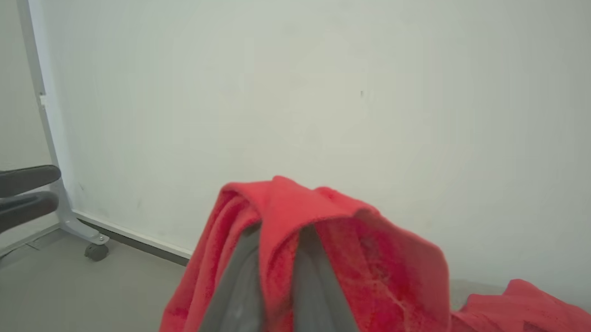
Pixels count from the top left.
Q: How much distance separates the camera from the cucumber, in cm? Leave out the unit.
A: not in the image
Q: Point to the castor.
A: (95, 250)
